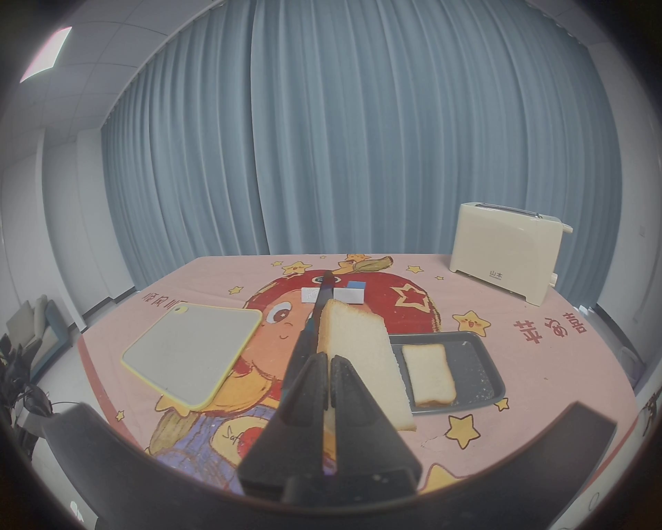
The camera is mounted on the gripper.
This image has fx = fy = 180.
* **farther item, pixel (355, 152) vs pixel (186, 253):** pixel (186, 253)
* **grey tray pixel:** (475, 365)
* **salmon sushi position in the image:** can't see any salmon sushi
